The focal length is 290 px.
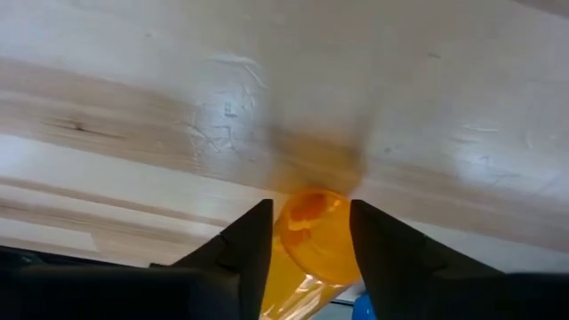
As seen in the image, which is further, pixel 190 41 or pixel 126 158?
pixel 126 158

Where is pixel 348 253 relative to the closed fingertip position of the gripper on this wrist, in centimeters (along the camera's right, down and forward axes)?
(1.4, 1.7, 0.2)

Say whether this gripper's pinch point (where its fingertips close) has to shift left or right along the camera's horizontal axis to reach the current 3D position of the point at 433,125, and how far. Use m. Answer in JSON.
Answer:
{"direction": "right", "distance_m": 0.034}

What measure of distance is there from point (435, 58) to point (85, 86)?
0.319ft

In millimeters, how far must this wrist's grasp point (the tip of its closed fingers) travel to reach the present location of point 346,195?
19

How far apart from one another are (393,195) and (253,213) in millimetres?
60

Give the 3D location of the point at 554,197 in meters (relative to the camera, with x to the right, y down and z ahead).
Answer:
(0.103, 0.014, 0.110)

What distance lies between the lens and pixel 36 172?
12.6cm

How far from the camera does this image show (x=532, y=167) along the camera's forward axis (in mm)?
97

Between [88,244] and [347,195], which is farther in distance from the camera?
[88,244]

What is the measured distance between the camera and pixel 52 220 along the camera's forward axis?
0.165m

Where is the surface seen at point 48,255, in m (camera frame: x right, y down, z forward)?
(-0.177, 0.070, 0.214)

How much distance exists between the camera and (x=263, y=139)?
9.7 centimetres

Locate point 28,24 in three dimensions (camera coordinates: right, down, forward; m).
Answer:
(-0.064, -0.034, 0.071)

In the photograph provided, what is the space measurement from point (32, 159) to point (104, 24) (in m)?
0.083

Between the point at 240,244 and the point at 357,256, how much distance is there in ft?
0.152

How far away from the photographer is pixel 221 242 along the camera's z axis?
0.229 ft

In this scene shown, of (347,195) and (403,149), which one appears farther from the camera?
(347,195)

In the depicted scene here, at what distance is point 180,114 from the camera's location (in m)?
0.091

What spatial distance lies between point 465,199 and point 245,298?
3.84 inches

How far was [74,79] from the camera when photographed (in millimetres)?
84

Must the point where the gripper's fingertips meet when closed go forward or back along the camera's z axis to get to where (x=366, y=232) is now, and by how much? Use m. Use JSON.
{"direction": "back", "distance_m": 0.021}

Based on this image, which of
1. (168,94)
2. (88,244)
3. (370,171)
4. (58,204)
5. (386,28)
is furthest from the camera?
(88,244)

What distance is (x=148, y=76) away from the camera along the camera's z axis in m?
0.081

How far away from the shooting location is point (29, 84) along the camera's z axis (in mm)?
87

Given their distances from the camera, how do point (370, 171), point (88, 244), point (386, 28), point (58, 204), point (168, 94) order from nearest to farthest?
point (386, 28) < point (168, 94) < point (370, 171) < point (58, 204) < point (88, 244)
